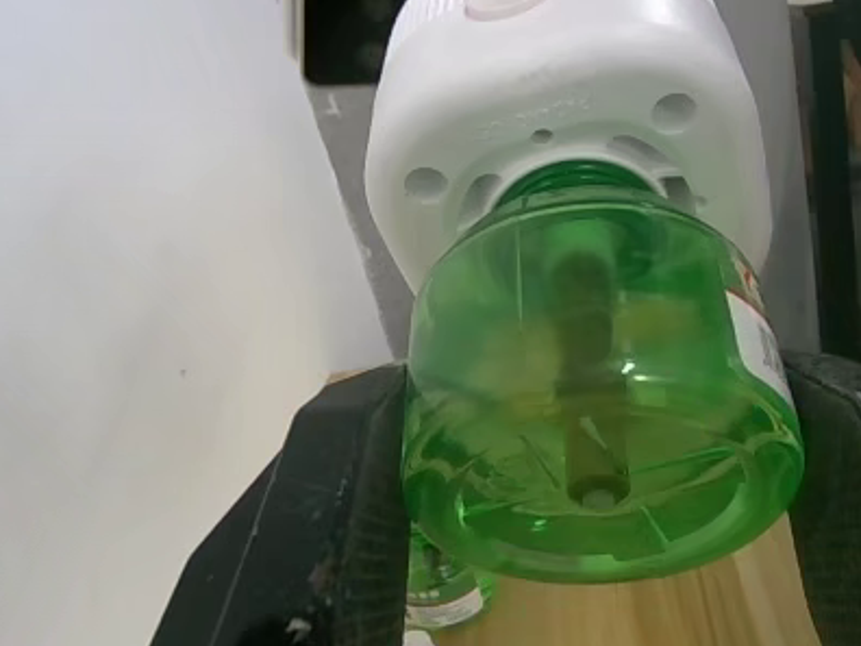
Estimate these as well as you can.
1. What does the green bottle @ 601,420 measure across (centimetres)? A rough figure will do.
Something like 4 centimetres.
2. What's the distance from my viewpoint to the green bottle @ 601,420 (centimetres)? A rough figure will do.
8 centimetres.
